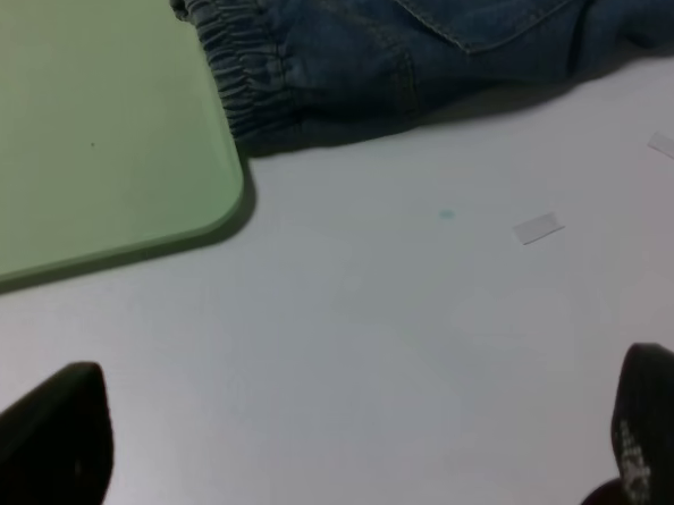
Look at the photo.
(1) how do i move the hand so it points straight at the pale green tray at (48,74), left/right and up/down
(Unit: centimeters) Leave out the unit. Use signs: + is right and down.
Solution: [-16, -1]
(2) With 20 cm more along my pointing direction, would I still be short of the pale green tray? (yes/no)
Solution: Yes.
